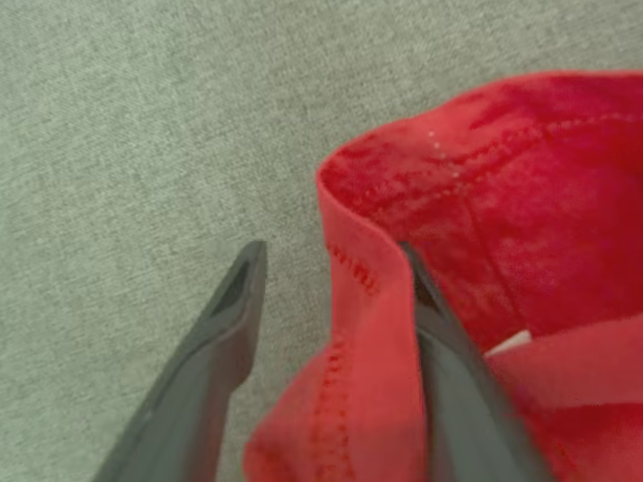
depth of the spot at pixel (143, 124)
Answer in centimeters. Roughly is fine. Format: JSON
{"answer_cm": 12}
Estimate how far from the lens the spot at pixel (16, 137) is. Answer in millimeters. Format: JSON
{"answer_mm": 130}
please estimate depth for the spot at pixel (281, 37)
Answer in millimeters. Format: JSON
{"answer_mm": 116}
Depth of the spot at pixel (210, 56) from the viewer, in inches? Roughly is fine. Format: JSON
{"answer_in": 5}
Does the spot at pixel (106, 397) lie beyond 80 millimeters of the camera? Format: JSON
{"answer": true}
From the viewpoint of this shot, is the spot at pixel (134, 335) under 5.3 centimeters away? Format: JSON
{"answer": false}
